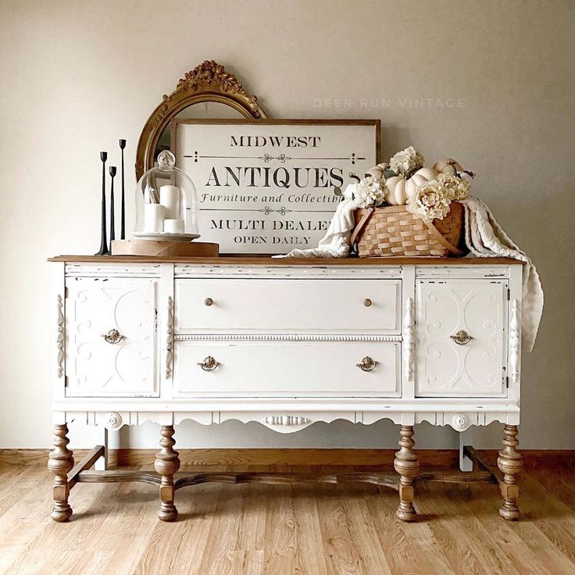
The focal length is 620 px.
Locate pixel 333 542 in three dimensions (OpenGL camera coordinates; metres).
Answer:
(0.15, -0.82, -1.97)

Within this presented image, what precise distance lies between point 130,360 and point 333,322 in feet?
2.28

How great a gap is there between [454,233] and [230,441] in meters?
1.34

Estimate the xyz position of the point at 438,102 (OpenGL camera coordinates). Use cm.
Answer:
(65, 80, -266)

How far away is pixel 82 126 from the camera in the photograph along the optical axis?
8.69 ft

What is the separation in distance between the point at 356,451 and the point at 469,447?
481 mm

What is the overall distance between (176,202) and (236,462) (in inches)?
46.2

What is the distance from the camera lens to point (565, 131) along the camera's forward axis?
8.77 ft

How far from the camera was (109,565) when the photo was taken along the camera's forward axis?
1.81 m

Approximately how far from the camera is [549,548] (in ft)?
6.35

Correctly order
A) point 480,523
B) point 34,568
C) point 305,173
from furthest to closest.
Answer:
1. point 305,173
2. point 480,523
3. point 34,568

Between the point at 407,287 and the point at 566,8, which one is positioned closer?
the point at 407,287

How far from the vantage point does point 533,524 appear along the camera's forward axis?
2.12 m

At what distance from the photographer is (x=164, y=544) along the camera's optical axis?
195 cm

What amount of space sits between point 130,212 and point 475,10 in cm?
172

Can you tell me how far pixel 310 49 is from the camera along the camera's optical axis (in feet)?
8.69

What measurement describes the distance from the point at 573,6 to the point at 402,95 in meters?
0.83

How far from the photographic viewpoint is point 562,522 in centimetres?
213

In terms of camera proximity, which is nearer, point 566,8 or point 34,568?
point 34,568

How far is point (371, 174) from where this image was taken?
2221 millimetres

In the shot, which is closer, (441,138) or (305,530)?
(305,530)

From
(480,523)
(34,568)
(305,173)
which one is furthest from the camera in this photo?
(305,173)

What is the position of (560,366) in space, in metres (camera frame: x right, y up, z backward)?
(1.21, -0.35, -2.72)
